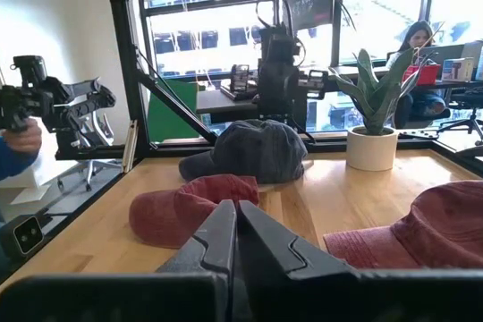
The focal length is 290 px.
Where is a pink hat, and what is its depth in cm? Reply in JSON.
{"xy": [169, 213], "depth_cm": 40.4}
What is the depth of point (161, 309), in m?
0.035
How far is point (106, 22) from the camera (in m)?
3.105
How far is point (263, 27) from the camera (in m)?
0.597
